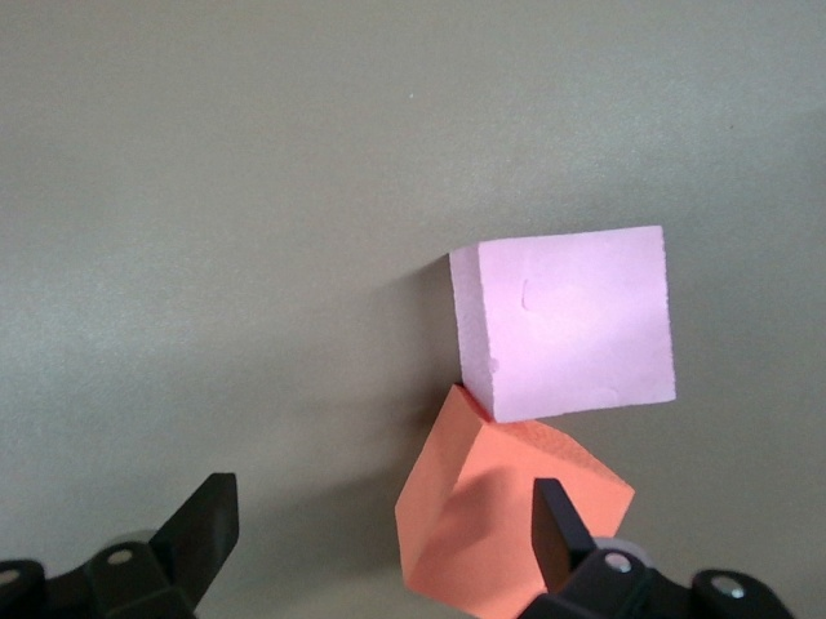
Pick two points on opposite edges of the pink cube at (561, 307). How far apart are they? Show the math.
True size ≈ 5.8 cm
Opposite edges: (555, 236), (572, 411)
Size in the image = √((572 - 555)² + (411 - 236)²) = 176 px
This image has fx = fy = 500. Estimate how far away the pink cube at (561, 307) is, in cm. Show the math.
Depth = focal length · true size / size in the image = 500 · 5.8 / 176 = 16.5 cm
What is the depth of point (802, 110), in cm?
22.7
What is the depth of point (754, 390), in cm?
23.4
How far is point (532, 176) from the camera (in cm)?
21.8
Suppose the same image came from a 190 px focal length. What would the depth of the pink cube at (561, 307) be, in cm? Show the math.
Depth = focal length · true size / size in the image = 190 · 5.8 / 176 = 6.3 cm
